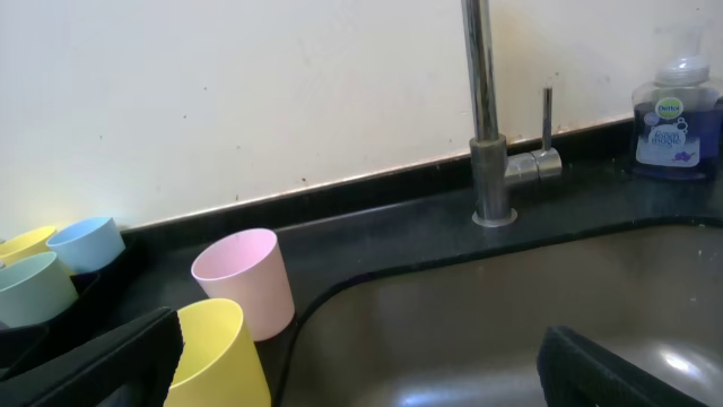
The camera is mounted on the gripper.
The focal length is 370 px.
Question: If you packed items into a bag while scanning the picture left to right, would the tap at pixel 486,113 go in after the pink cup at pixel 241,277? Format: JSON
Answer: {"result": "yes"}

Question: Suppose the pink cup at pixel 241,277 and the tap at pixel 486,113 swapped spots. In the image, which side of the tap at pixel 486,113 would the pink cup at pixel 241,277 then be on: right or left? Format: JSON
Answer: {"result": "right"}

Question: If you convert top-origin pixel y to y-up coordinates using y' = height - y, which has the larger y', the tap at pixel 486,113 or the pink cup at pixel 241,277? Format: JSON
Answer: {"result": "the tap"}

